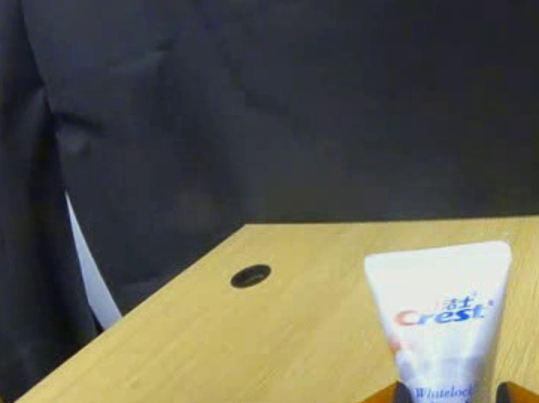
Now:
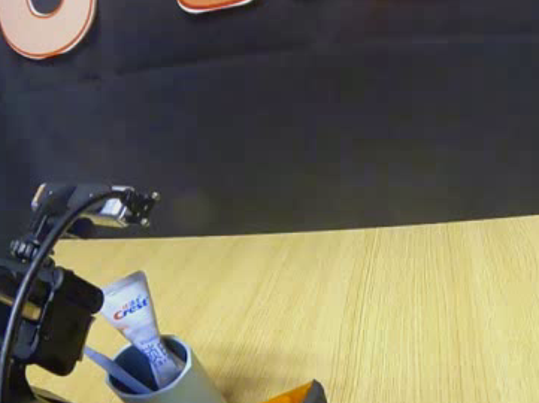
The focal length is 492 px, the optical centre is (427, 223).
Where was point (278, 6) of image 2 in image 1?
out of view
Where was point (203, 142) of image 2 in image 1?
[497, 72]
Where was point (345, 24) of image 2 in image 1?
out of view
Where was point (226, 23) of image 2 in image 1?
out of view
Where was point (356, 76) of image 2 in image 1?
out of view
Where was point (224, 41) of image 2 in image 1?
out of view
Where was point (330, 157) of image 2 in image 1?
out of view
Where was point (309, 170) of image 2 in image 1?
out of view
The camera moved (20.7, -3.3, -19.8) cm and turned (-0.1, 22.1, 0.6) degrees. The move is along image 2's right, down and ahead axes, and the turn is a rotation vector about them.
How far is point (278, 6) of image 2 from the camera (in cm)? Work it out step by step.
Same point in image 1: out of view, so can't triangulate
Depth ~ 51.0 cm
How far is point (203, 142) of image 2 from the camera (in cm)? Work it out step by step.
Same point in image 1: (497, 72)
Lens distortion: too large to triangulate
Depth ~ 63.0 cm
